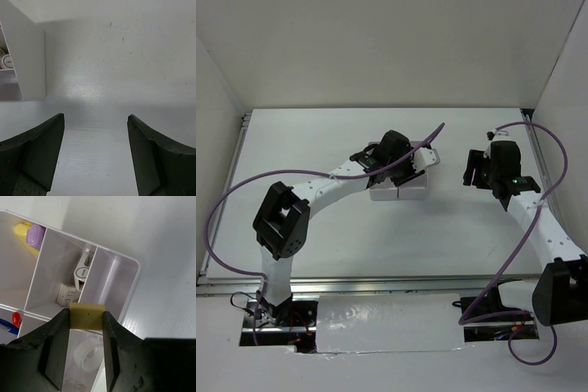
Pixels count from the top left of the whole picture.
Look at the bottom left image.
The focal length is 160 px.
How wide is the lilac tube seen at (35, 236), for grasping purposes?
I'd say 17 mm.

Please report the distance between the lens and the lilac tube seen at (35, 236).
160 mm.

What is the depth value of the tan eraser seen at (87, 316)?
Estimated at 145 mm.

